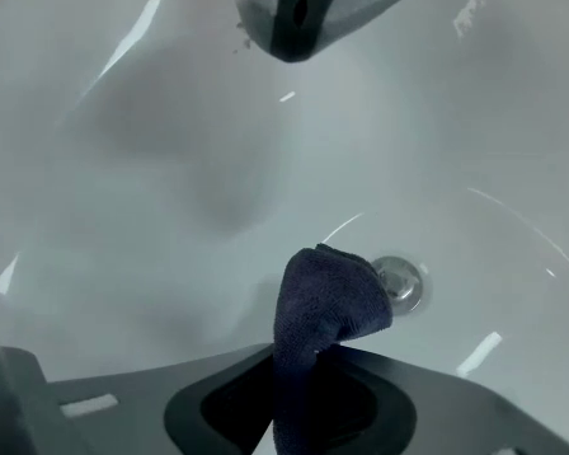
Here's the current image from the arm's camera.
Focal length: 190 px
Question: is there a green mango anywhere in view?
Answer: no, there's no green mango in view.

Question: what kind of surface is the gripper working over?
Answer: a glossy white basin

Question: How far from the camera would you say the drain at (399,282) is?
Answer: 19.3 cm

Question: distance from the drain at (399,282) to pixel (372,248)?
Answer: 5.2 cm

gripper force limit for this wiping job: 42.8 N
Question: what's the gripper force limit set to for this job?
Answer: the gripper force limit is 42.8 N.

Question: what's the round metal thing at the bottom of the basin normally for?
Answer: it's a drain, used to let water run out of the basin.

